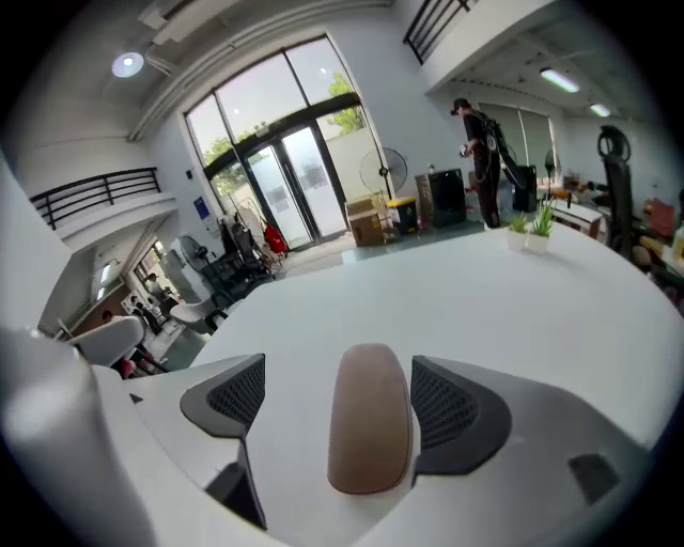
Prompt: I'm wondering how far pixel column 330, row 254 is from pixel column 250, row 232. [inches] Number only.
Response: 57.9

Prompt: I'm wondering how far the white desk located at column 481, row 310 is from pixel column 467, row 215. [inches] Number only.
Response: 118.7

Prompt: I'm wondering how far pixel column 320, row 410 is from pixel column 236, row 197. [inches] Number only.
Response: 164.2

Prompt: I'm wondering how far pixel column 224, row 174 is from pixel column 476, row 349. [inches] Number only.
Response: 175.8

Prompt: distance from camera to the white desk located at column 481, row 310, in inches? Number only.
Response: 8.3

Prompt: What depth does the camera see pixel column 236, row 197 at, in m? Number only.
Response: 3.046

